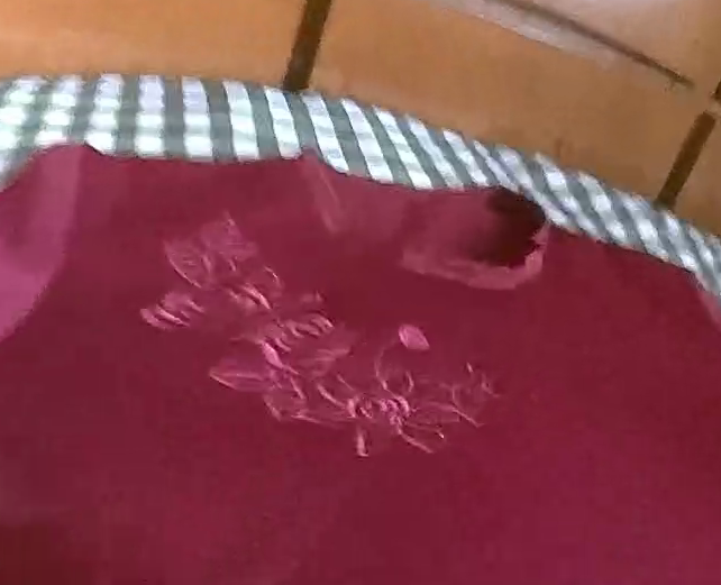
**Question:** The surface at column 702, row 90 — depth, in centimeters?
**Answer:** About 59.9 cm

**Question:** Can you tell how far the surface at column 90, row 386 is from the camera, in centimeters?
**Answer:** About 20.4 cm

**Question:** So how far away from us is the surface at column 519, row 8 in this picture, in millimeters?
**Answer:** About 519 mm

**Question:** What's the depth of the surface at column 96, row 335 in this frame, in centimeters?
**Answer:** About 22.1 cm

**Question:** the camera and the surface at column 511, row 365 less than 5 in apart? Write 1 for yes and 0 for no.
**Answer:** 0

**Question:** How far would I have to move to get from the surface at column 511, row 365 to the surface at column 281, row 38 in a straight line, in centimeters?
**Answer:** About 32.2 cm

